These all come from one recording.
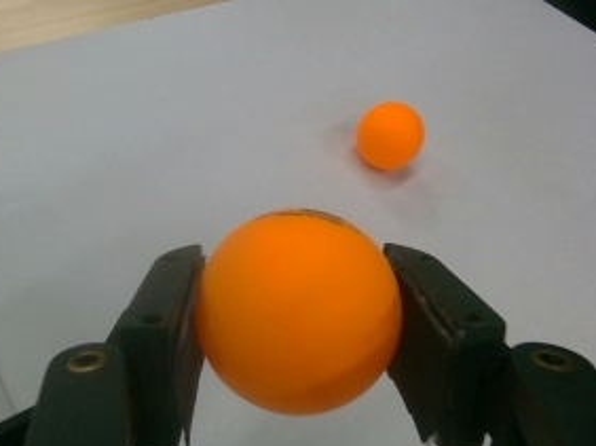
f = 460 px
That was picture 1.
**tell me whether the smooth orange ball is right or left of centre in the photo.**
right

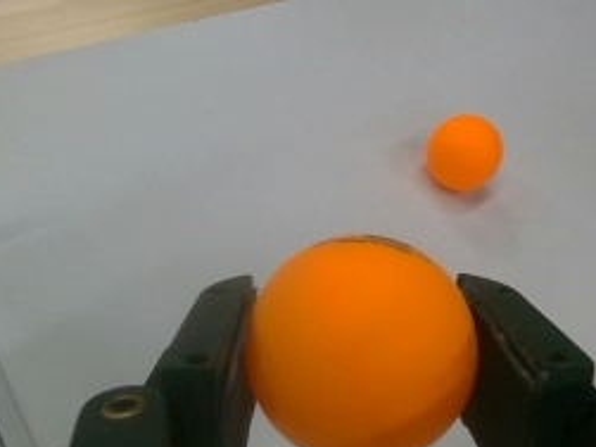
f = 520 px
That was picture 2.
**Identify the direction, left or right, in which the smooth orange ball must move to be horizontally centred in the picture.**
left

